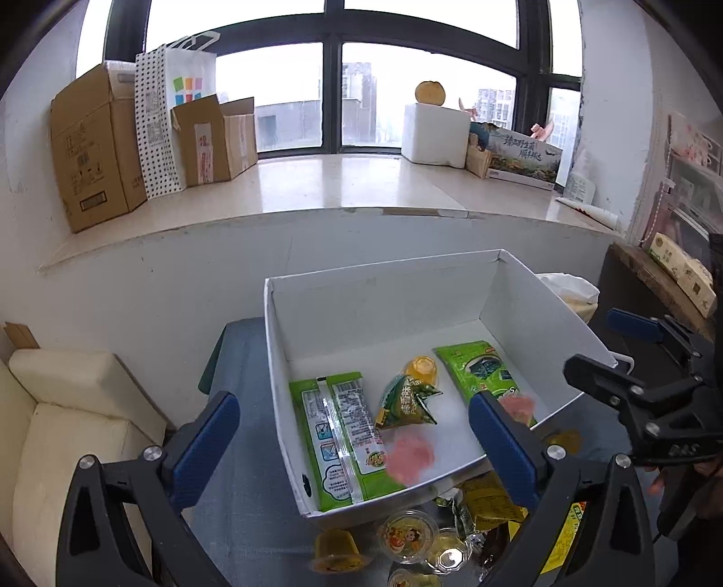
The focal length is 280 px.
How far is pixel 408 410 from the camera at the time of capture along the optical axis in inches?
9.52

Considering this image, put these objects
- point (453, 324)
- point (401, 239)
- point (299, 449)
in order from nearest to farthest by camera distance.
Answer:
point (299, 449) → point (453, 324) → point (401, 239)

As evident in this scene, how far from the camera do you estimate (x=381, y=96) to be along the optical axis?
697 millimetres

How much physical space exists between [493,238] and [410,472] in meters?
0.39

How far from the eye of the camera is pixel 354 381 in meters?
0.29

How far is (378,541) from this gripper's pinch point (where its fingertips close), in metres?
0.14

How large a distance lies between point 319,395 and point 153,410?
66.3 centimetres

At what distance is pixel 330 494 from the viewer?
7.72 inches

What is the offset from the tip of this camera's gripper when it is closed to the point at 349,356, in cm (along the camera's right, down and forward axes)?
(-0.8, 1.8, 20.0)

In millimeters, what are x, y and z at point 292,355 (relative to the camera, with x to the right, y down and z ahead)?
(-75, 51, 317)

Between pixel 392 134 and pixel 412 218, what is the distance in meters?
0.61

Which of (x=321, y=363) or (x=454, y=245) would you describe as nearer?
(x=321, y=363)

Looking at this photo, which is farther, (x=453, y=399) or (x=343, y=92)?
(x=343, y=92)

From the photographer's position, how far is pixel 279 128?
0.73 m

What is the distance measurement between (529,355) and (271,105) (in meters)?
0.94

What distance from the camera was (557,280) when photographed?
0.28m

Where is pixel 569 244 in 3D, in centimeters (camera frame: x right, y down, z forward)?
(45.1, -14.5, 45.0)

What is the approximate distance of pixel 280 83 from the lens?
0.62 meters

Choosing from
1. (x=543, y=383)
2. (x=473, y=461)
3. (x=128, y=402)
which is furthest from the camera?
(x=128, y=402)

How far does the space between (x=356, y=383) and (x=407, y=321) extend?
0.10 metres

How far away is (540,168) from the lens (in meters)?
0.62

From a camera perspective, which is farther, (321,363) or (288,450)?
(321,363)

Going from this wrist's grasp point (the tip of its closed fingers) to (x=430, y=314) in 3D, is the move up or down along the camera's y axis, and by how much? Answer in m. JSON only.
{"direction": "up", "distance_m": 0.031}

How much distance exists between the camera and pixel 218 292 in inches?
16.41

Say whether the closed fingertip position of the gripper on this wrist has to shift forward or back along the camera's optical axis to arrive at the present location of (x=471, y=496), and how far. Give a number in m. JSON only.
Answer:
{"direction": "forward", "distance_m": 0.040}

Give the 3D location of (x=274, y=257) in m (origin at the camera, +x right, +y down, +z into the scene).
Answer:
(-0.123, -0.081, 0.396)

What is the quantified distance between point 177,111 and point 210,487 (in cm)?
68.9
